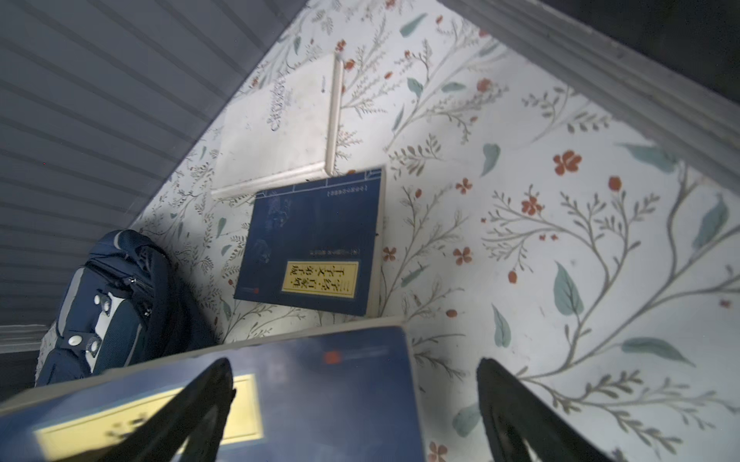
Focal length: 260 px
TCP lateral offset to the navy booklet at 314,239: left 42 millimetres
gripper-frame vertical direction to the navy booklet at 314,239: down
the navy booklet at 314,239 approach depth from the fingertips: 178 millimetres
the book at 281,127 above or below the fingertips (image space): above
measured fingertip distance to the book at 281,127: 314 millimetres
